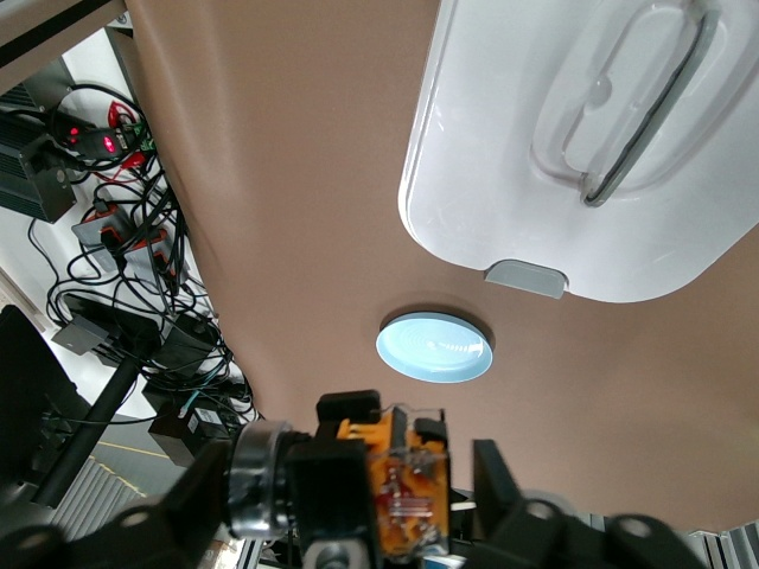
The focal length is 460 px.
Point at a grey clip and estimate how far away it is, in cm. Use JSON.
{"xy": [524, 277], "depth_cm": 37.2}
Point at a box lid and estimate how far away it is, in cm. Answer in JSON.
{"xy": [510, 155], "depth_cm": 29.6}
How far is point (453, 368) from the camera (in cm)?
77.6
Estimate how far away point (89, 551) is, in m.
0.102
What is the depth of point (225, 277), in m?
0.710
